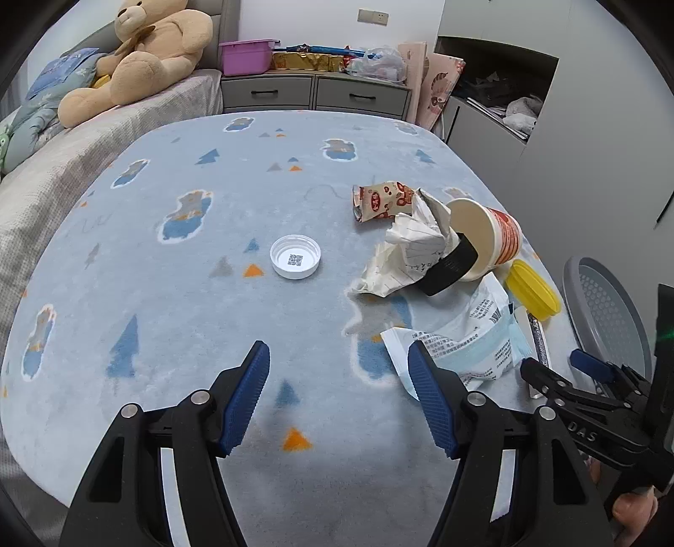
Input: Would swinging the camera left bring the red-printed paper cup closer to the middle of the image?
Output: no
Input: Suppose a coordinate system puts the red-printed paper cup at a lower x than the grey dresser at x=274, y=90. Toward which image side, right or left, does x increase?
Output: left
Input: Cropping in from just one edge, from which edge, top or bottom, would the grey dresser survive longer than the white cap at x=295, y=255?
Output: bottom
